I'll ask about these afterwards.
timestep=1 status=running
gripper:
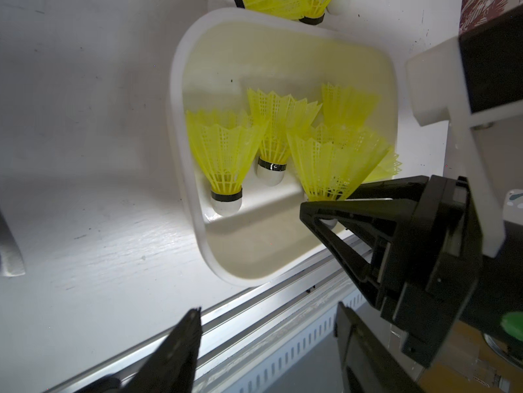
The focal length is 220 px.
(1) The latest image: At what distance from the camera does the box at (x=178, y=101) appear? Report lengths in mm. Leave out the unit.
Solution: 110
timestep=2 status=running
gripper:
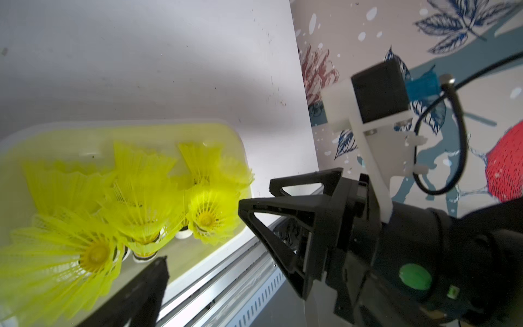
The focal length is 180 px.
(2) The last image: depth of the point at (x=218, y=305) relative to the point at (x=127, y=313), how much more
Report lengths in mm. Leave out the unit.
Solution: 226
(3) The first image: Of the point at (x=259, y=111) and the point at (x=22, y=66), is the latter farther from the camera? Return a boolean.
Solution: false
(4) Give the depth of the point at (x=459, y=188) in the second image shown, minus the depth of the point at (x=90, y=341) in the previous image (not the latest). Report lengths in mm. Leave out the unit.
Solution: 356
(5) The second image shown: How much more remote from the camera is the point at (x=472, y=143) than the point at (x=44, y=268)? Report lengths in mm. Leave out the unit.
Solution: 360
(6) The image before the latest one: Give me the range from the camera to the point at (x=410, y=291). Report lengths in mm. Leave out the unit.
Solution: 108
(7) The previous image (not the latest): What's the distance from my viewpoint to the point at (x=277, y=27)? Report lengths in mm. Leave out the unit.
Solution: 133
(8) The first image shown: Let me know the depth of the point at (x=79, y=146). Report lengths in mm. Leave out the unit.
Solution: 140
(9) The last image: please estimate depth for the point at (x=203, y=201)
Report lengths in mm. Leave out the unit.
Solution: 237
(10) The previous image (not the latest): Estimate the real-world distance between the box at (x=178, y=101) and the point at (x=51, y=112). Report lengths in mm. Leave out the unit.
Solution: 82
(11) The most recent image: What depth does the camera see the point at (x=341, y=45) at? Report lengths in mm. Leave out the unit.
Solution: 655
